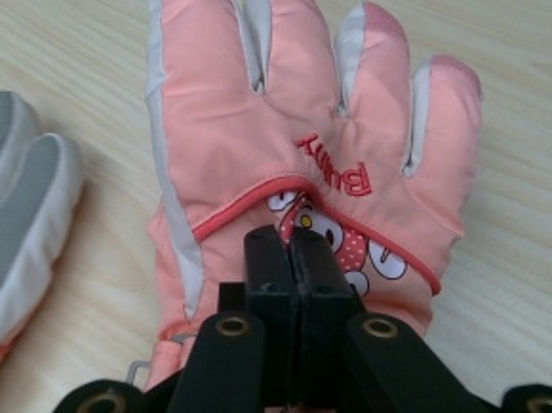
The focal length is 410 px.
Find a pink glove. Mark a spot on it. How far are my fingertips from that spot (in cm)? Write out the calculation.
Where the fingertips would meet: at (273, 260), depth ≈ 11.2 cm
Pink glove: at (318, 143), depth ≈ 10.9 cm
Ahead = object depth - fingertip depth = 10.9 - 11.2 = -0.3 cm
Right of the fingertips ≈ 1.2 cm
Down from the fingertips ≈ -3.1 cm
Straight-line distance = √(ahead² + right² + down²) = √((-0.3)² + 1.2² + (-3.1)²) = 3.3 cm
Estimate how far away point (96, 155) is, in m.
0.194
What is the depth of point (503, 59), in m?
0.190
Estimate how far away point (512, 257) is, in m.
0.156
